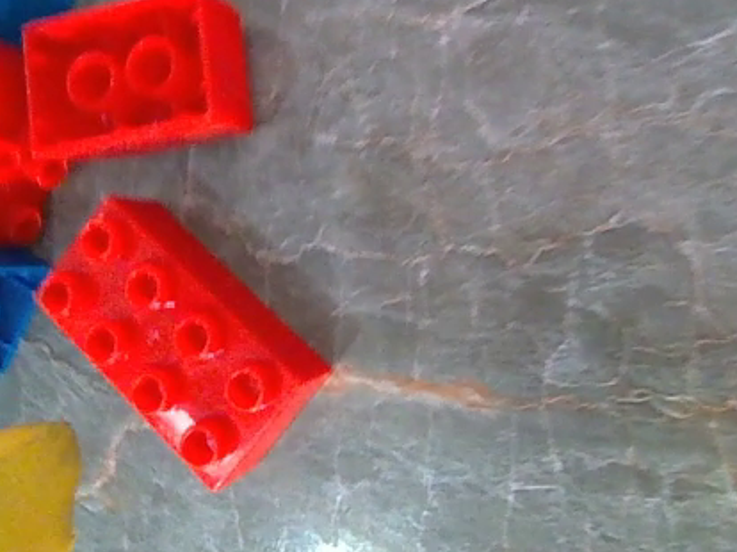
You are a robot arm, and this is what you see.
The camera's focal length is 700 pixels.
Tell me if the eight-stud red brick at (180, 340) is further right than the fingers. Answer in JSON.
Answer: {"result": false}
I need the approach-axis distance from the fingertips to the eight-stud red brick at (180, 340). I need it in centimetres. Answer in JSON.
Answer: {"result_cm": 5.1}
